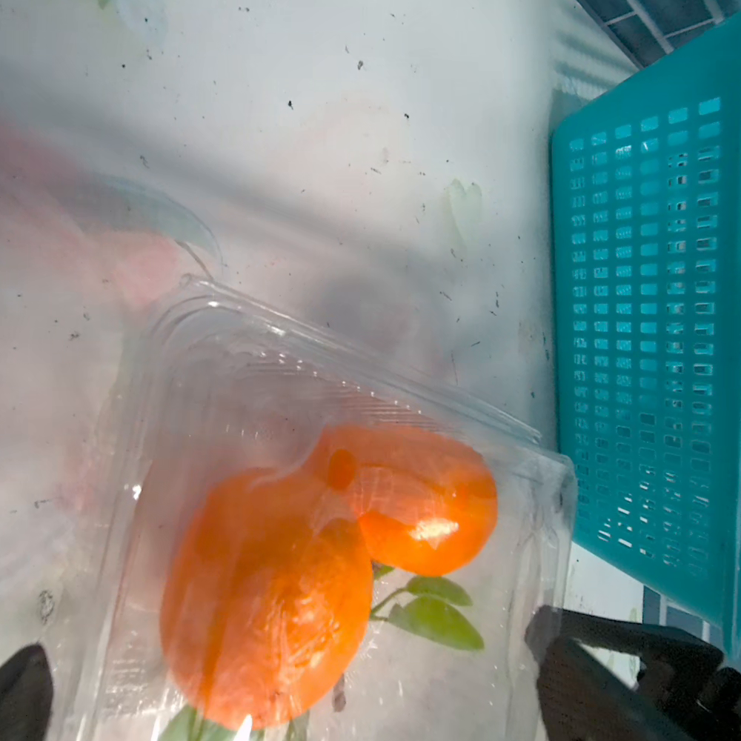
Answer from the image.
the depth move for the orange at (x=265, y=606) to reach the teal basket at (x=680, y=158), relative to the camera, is farther
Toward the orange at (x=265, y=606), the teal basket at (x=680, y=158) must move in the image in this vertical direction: down.
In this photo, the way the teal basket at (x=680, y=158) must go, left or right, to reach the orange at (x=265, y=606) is left.
